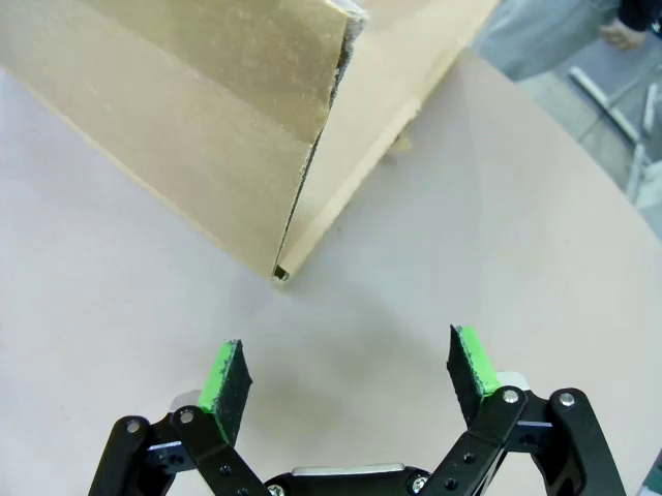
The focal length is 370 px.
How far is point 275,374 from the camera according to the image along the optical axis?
236 mm

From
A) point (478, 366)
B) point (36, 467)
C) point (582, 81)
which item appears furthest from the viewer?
point (582, 81)

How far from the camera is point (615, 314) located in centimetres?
27.7

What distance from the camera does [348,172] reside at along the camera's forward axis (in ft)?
0.844

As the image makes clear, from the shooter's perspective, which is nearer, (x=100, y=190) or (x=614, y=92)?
(x=100, y=190)

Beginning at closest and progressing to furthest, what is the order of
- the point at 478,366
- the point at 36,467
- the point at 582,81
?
the point at 478,366, the point at 36,467, the point at 582,81

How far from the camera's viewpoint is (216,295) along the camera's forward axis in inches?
9.33

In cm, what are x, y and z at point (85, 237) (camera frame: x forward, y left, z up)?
(22.9, 17.6, 1.3)

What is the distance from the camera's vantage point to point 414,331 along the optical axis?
25.1 cm

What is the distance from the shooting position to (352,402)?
0.789ft

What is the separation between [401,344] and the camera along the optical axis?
0.816 ft

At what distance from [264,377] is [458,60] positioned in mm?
296

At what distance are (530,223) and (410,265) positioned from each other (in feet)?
0.363

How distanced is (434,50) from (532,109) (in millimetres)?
101

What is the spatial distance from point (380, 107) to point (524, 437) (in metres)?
0.242

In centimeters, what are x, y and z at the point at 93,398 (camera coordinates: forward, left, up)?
(21.8, 17.0, -10.2)

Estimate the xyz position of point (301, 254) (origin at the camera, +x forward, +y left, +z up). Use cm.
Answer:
(24.6, 2.0, 0.1)

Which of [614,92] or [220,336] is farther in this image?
[614,92]

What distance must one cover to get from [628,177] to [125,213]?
1.795 metres

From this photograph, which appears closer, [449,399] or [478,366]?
[478,366]

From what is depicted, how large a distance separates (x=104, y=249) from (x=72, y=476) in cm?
18.4

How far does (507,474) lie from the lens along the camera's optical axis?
0.814ft

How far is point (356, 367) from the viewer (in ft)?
0.799
